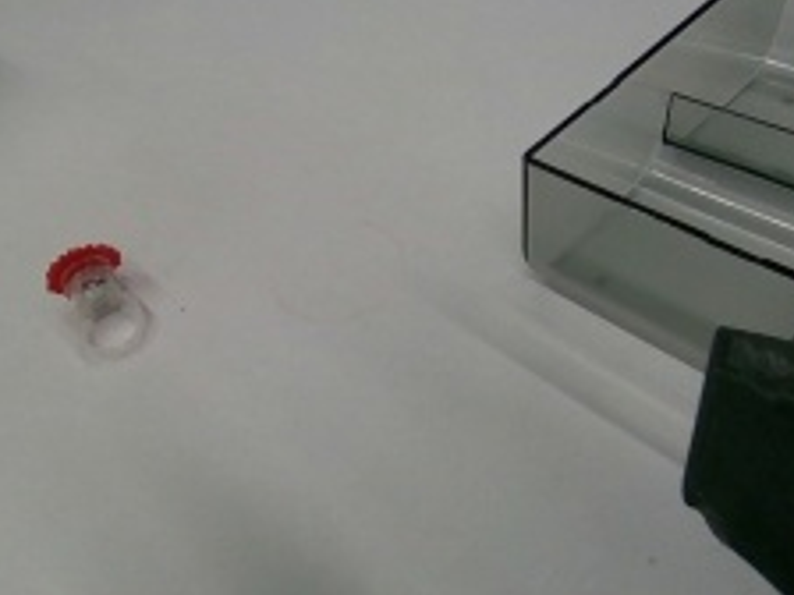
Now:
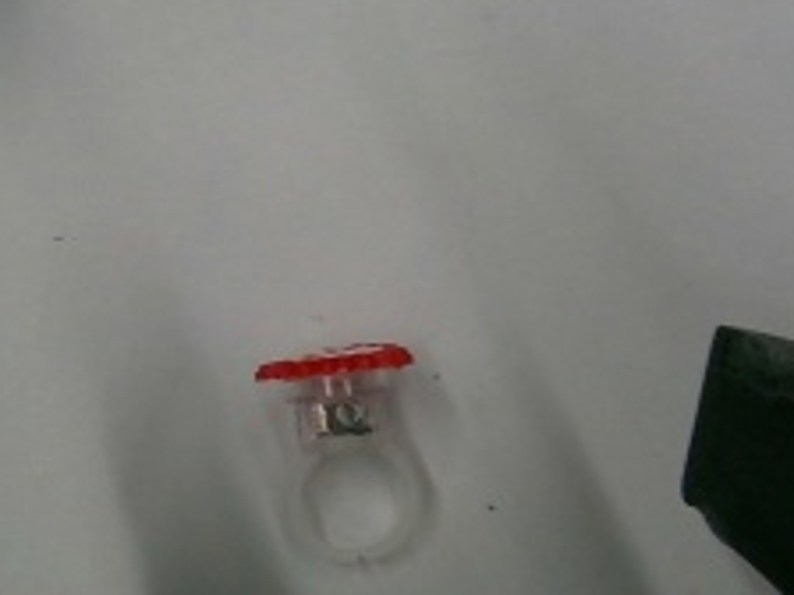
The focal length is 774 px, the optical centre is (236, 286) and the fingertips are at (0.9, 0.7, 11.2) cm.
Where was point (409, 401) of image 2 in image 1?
[132, 286]
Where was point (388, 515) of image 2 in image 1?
[131, 328]
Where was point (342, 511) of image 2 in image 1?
[108, 336]
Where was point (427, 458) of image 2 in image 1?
[146, 302]
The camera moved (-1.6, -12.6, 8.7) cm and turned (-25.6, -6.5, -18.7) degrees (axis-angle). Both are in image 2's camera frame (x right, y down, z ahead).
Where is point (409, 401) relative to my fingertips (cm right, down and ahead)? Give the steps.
In image 1: (132, 286)
Lens distortion: small
Corrected for the turn = (132, 286) rotated by (25.6, 6.5, 18.7) degrees = (281, -101)
Shift in y = -101 - 401 = -502 px
Pixels from centre = -101 - 286 = -387 px
Depth = (focal length * move down - pixels from centre * move ahead) / shift = (774 * (-12.6) - (-387) * 8.7) / (-502) = (-9752.4 - (-3366.9)) / (-502) = -6385.5 / (-502) = 12.7 cm
Right of the camera = (x - centre x) * depth / focal length = (409 - 236) * 12.7 / 774 = 2.8 cm
Down from the camera = (y - centre y) * depth / focal length = (401 - 286) * 12.7 / 774 = 1.9 cm
Offset = (right, down, depth) - fingertips = (2.8, 1.9, 12.7) - (0.9, 0.7, 11.2) = (1.9, 1.2, 1.5) cm
If I closed now, would that point be between the fingertips? maybe
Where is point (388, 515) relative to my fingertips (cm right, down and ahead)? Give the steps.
In image 1: (131, 328)
Lens distortion: small
Corrected for the turn = (131, 328) rotated by (25.6, 6.5, 18.7) degrees = (266, -52)
Shift in y = -52 - 515 = -567 px
Pixels from centre = -52 - 286 = -338 px
Depth = (focal length * move down - pixels from centre * move ahead) / shift = (774 * (-12.6) - (-338) * 8.7) / (-567) = (-9752.4 - (-2940.6)) / (-567) = -6811.8 / (-567) = 12.0 cm
Right of the camera = (x - centre x) * depth / focal length = (388 - 236) * 12.0 / 774 = 2.4 cm
Down from the camera = (y - centre y) * depth / focal length = (515 - 286) * 12.0 / 774 = 3.6 cm
Offset = (right, down, depth) - fingertips = (2.4, 3.6, 12.0) - (0.9, 0.7, 11.2) = (1.5, 2.9, 0.8) cm
If I closed now, would that point be between the fingertips? no
